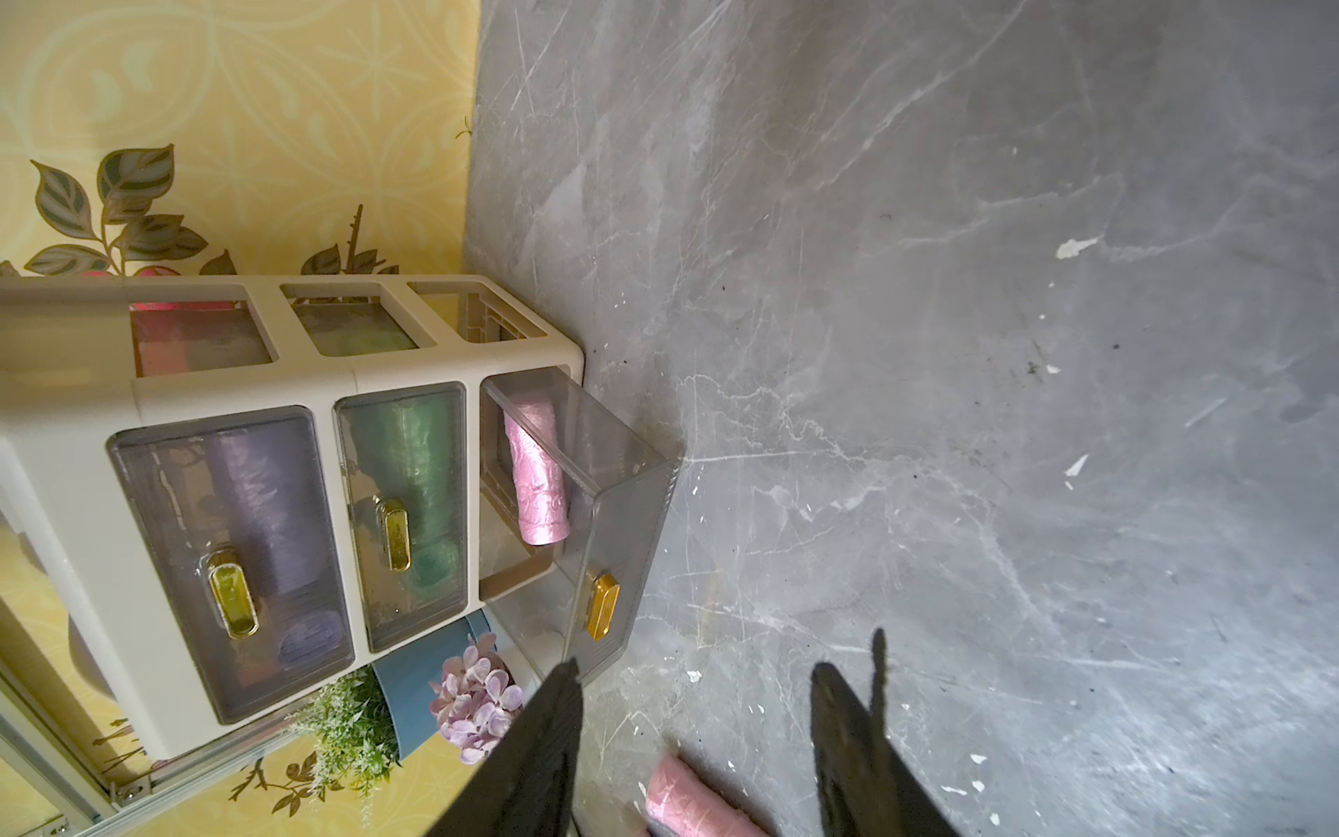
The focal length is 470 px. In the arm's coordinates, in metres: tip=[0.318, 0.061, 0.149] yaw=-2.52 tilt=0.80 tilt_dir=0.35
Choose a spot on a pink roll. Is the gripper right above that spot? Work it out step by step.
Pink roll: pixel (685, 806)
Going straight down, the gripper lands at: (935, 482)
Offset right in the image ≈ -0.117 m
Offset up in the image ≈ -0.251 m
Image right, in the arm's axes = (cos(yaw), sin(yaw)) = (cos(-2.52), sin(-2.52)) = (-0.813, -0.582)
Image up, in the arm's axes = (-sin(yaw), cos(yaw)) = (0.582, -0.813)
Move = offset right × image right + offset up × image up = -0.117 × (-0.813, -0.582) + (-0.251) × (0.582, -0.813) = (-0.051, 0.272) m
Target = tip + move = (0.318, 0.061) + (-0.051, 0.272) = (0.267, 0.333) m
Distance to move = √((-0.051)² + 0.272²) = 0.277 m
Lined up (within 0.02 m)? 0.277 ≥ 0.02, so no
